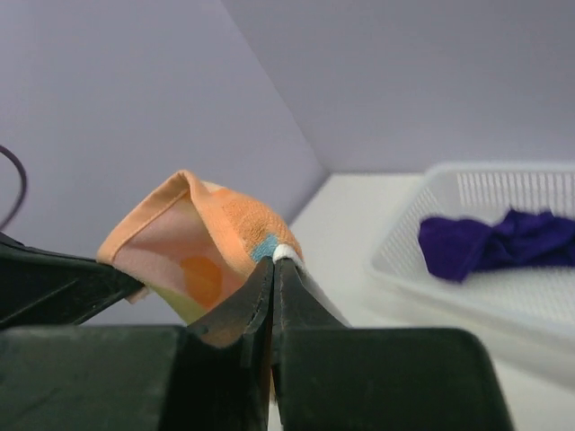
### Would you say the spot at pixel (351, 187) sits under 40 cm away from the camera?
no

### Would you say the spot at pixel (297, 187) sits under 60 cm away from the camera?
no

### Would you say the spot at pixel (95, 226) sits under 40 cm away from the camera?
no

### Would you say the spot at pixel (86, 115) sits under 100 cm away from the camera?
yes

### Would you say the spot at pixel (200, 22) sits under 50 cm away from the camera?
no

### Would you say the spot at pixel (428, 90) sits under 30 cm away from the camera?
no

